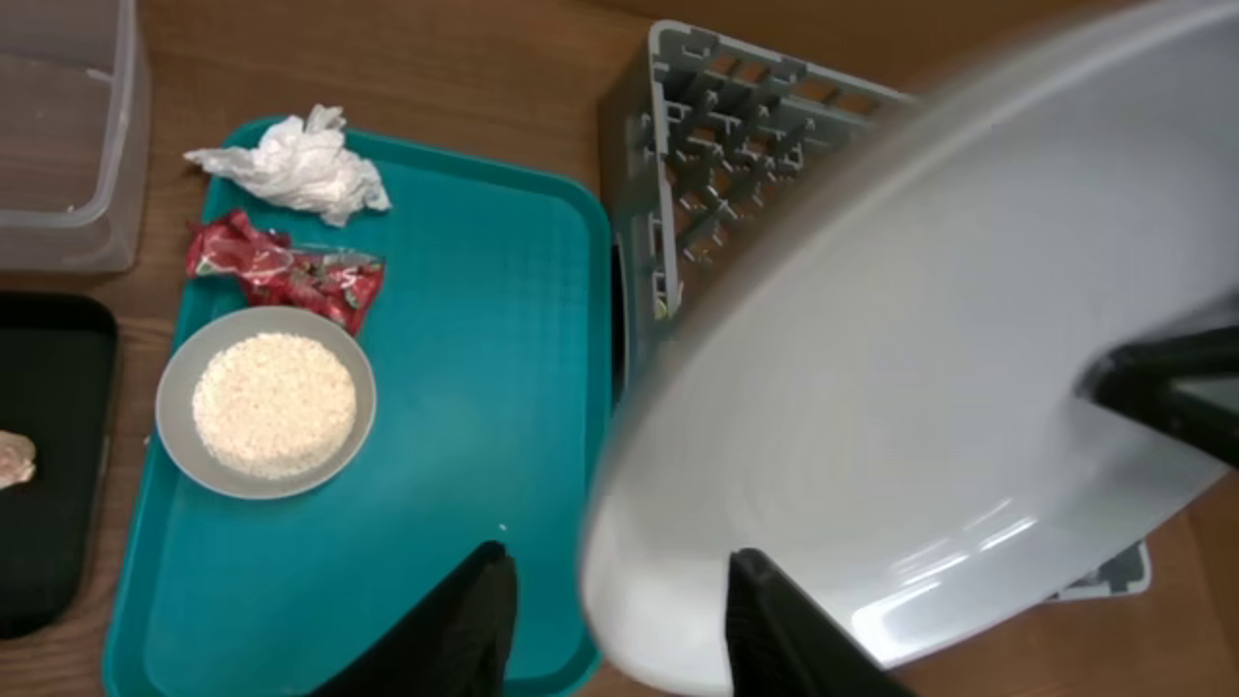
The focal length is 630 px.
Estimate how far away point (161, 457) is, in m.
0.384
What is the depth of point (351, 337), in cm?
42.7
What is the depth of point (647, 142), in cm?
51.2
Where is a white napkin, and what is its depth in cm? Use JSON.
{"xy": [299, 171], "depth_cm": 43.8}
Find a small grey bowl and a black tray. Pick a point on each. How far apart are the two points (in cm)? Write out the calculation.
Small grey bowl: at (256, 320), depth ≈ 40.5 cm
Black tray: at (59, 328), depth ≈ 38.6 cm
Gap in the image plane ≈ 11.2 cm
Depth gap = 40.5 - 38.6 = 1.9 cm
Straight-line distance = √(gap in the image plane² + depth gap²) = √(11.2² + 1.9²) = 11.4 cm
